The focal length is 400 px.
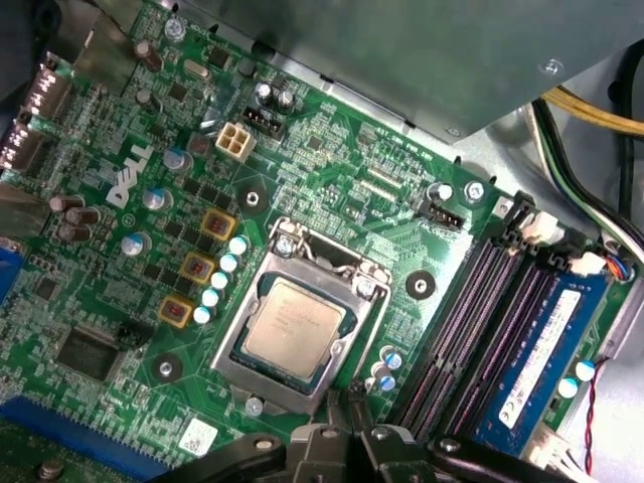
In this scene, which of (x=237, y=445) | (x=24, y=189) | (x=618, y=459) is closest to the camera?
(x=237, y=445)

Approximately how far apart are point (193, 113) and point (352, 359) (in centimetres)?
11.5

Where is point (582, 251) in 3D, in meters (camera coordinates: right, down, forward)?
(0.096, 0.001, 0.145)

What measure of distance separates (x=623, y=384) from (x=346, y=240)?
145mm

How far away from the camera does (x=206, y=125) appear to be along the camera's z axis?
6.06 inches

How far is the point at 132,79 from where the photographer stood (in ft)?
0.499

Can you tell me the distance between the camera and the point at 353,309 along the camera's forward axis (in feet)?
0.507

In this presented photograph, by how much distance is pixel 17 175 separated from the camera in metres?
0.149

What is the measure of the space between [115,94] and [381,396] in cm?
15.7

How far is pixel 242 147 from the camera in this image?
14.4 centimetres

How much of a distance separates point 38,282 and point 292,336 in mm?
101

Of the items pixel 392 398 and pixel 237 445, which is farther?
pixel 392 398

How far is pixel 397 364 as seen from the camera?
152 mm

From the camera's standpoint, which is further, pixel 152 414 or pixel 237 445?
pixel 152 414

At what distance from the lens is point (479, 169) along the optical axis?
17.0 cm

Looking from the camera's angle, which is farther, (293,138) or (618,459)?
(618,459)

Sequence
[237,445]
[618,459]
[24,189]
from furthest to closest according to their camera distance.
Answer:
[618,459] > [24,189] > [237,445]

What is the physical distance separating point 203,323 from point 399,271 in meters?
0.080

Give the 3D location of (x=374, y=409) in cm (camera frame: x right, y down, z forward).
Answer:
(2.2, 6.6, 16.1)

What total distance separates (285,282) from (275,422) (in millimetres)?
57

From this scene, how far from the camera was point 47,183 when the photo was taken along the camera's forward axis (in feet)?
0.498

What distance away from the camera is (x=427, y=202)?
15.4 cm

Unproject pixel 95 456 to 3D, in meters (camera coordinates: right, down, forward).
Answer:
(-0.083, 0.077, 0.145)
